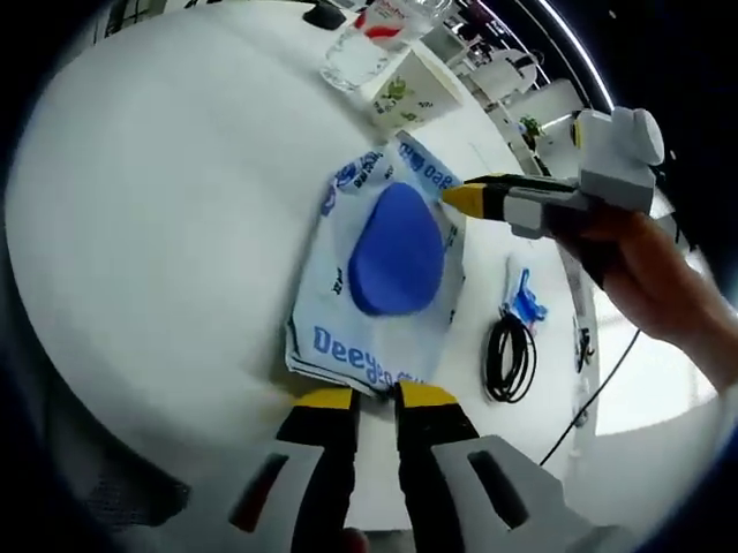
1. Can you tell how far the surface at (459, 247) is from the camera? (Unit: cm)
Around 22.3 centimetres
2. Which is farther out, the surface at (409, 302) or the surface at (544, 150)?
The surface at (544, 150)
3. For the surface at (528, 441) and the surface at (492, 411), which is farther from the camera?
The surface at (528, 441)
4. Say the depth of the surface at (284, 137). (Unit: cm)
Around 13.9 centimetres
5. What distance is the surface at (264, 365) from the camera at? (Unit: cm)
Around 10.3 centimetres
